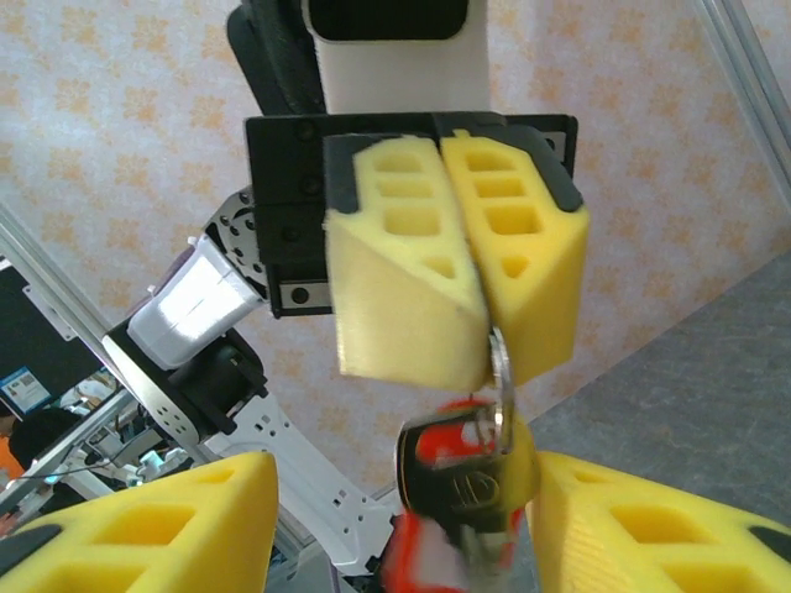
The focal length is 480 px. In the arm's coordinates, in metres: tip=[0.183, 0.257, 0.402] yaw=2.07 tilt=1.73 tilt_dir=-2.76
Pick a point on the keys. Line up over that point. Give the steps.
Keys: at (465, 488)
Going straight down, the gripper lands: below the image
Gap right in the image ≈ 0.012 m
Gap up in the image ≈ -0.012 m (measured in the arm's xy plane; from this camera angle, the point appears above the landing spot)
Image right, in the arm's axes = (cos(yaw), sin(yaw)) = (cos(2.07), sin(2.07)) = (-0.479, 0.878)
Image up, in the arm's axes = (-sin(yaw), cos(yaw)) = (-0.878, -0.479)
Move = gap right × image right + gap up × image up = 0.012 × (-0.479, 0.878) + (-0.012) × (-0.878, -0.479) = (0.005, 0.016) m
Goal = tip + move = (0.183, 0.257) + (0.005, 0.016) = (0.188, 0.273) m
Distance to move = √(0.005² + 0.016²) = 0.017 m
Lined up before moving (within 0.02 m)? 0.017 < 0.02, so yes
